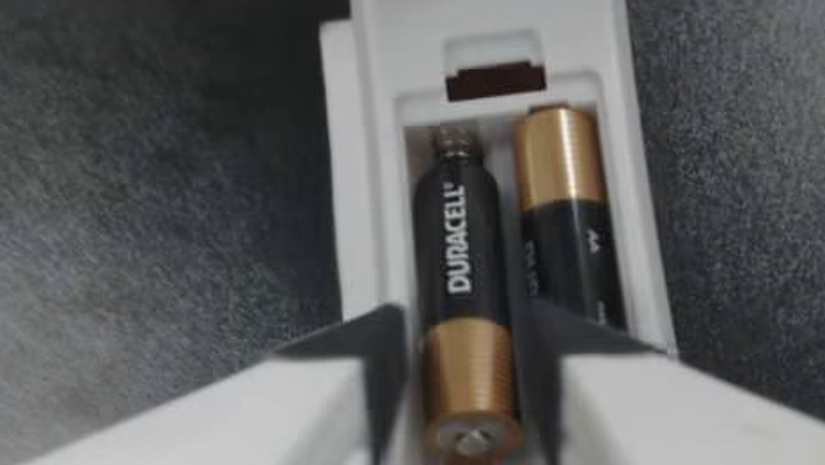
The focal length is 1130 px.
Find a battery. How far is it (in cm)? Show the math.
Position in the image: (568, 231)
Opposite edges: (523, 227), (609, 214)
Size in the image = sqrt((609 - 523)^2 + (227 - 214)^2) = 87 px
True size ≈ 1.3 cm
Depth = focal length * true size / size in the image = 1130 * 1.3 / 87 = 16.9 cm
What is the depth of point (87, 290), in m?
0.200
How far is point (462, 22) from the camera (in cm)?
17.9
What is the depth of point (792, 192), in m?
0.193
